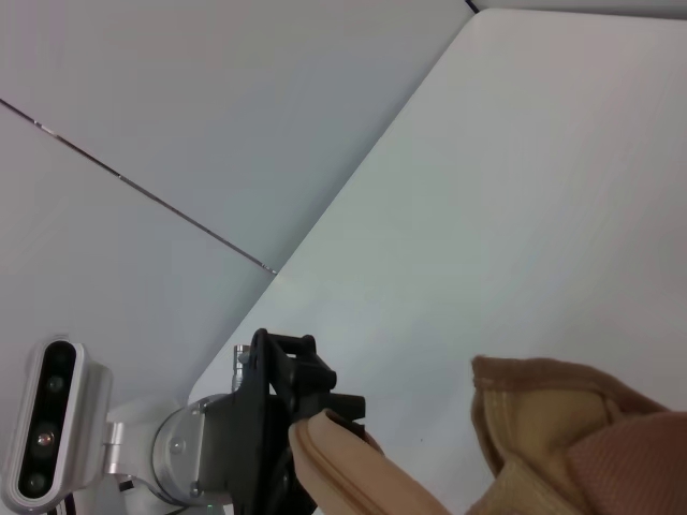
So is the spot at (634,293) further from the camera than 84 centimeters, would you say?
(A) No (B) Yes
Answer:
A
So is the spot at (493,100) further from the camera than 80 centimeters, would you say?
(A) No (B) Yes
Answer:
A
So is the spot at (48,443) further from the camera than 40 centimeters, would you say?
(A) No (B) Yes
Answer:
A
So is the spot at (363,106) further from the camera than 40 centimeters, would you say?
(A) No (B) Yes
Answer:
B
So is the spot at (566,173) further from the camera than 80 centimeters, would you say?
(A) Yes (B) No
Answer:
B
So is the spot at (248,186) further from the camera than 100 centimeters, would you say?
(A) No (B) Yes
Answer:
A
